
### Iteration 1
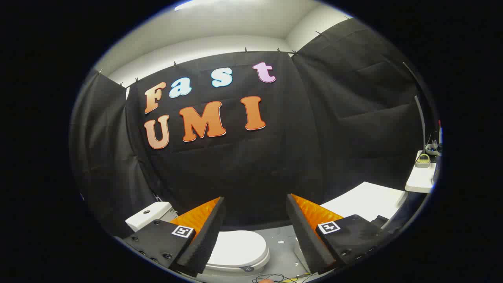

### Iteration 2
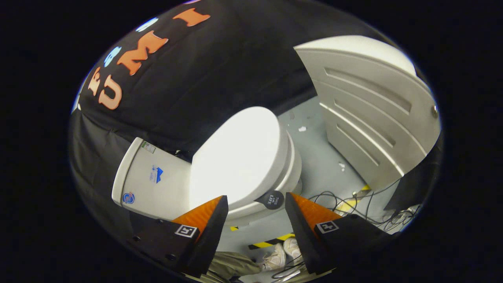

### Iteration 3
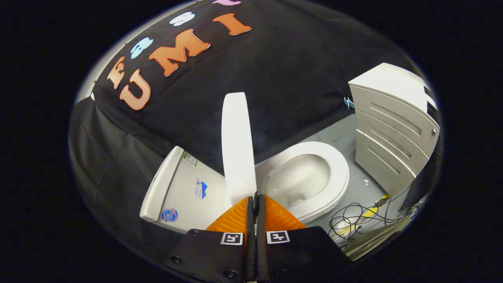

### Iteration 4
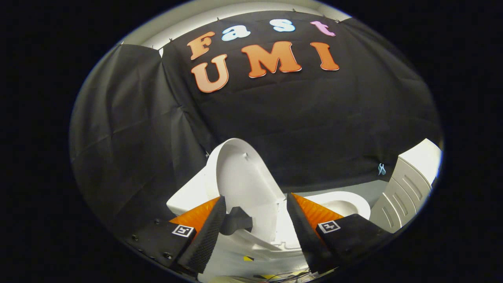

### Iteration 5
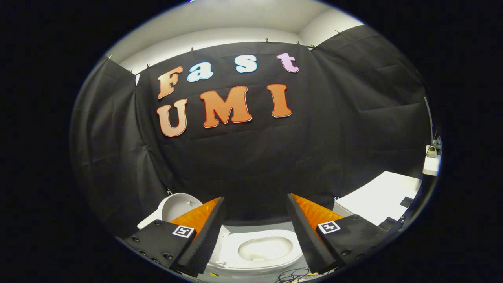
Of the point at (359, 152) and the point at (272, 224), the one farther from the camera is the point at (272, 224).
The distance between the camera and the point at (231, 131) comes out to 99 centimeters.
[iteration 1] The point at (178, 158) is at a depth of 102 centimeters.
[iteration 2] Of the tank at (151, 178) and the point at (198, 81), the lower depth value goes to the tank at (151, 178).
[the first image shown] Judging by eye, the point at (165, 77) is 98 centimeters from the camera.
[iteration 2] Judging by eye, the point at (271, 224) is 55 centimeters from the camera.
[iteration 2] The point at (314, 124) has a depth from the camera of 82 centimeters.
